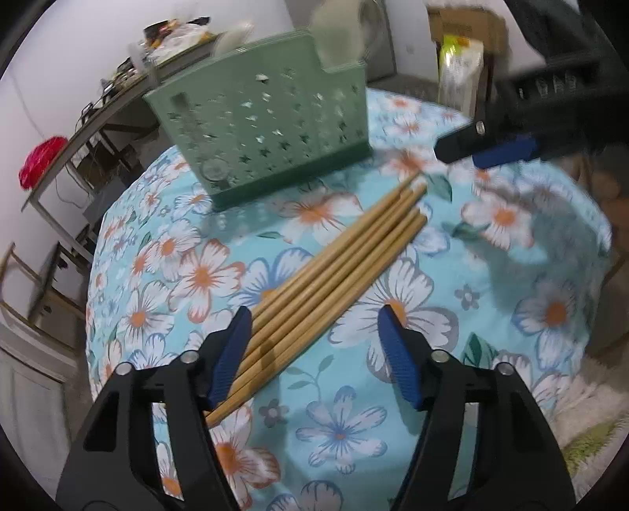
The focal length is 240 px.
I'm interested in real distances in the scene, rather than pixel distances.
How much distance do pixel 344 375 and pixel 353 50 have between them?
0.818 feet

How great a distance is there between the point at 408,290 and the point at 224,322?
0.123 m

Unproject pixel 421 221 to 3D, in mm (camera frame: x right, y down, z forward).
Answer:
(78, -21, 165)

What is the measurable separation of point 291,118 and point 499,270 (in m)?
0.195

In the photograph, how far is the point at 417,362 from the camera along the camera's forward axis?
7.4 centimetres

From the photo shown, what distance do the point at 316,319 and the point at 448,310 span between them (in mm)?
80

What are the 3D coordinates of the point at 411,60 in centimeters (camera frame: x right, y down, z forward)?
(86.7, -172.9, 156.5)

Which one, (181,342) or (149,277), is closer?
(181,342)

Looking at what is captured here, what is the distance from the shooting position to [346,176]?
0.216 m

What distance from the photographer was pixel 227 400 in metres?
0.118

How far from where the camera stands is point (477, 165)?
0.523 ft

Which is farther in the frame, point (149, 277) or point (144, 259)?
point (144, 259)

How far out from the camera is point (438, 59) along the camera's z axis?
3.388 ft

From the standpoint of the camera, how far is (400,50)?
61.23 inches

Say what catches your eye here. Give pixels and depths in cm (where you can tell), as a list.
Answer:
- green star-punched utensil holder (267, 130): 18.0 cm
- flowered tablecloth (511, 275): 12.4 cm
- cluttered table (117, 90)
- cardboard box (464, 19)

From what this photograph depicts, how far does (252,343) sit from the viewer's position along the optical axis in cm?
13.7

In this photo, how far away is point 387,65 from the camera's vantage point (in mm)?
1671

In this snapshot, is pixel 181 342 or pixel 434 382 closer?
pixel 434 382
